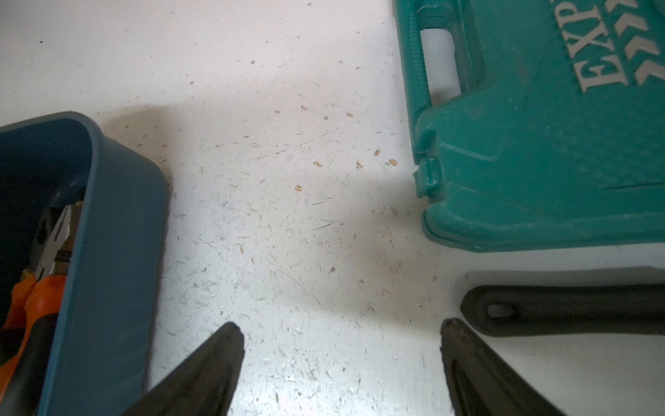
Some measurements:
### Is 270 millimeters more than the distance from the fingertips to the green case seen at column 539, row 162?
[1] Yes
[2] No
[1]

